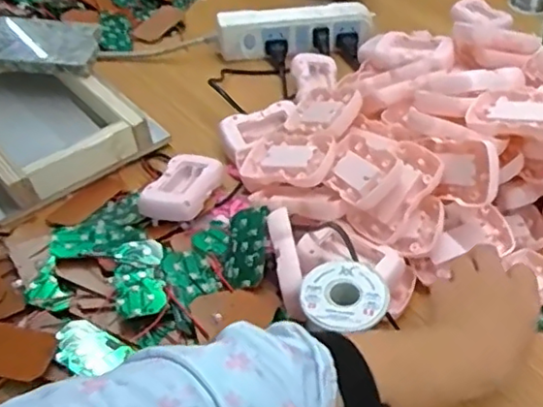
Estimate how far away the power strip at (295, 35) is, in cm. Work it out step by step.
Opposite edges: (216, 35), (373, 27)
Real span ≈ 19.6 cm
Span in pixels = √((373 − 216)² + (35 − 27)²) = 157 px
Focal length ≈ 600 px
Depth = focal length × real span / span in pixels = 600 × 19.6 / 157 = 74.9 cm
